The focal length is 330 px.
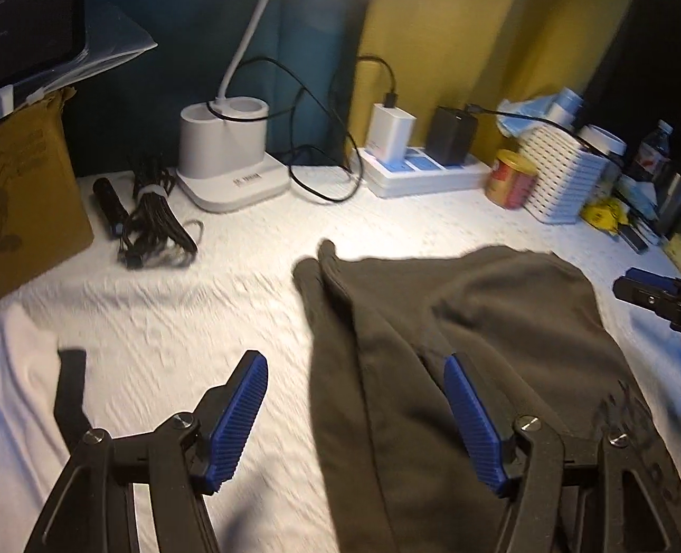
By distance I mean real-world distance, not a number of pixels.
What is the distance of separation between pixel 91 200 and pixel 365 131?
30.1 cm

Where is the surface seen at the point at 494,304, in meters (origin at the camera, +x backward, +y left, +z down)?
(-0.201, -0.105, 0.019)

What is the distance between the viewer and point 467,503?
0.125m

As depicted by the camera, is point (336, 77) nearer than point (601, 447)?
No

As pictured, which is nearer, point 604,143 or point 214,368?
point 214,368

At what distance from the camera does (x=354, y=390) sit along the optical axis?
0.167 metres

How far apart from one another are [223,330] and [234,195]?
0.134m

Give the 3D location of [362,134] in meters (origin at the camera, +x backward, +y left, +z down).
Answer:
(-0.333, -0.024, -0.158)

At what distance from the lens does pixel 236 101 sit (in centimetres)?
26.9

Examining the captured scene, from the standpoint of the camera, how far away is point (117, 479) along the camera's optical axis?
0.190ft

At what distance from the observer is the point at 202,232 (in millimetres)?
241

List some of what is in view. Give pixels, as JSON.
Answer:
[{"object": "dark olive garment", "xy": [470, 348]}, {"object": "brown box", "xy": [0, 206]}, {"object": "coiled black cable", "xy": [153, 221]}]

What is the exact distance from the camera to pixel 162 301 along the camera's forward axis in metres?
0.185

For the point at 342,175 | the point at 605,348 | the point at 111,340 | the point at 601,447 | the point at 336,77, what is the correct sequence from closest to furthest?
the point at 601,447 → the point at 111,340 → the point at 605,348 → the point at 336,77 → the point at 342,175

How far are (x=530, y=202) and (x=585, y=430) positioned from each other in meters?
0.310

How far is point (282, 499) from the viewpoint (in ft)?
0.407

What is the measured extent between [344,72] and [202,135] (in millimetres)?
158

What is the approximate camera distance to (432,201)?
33.8 cm
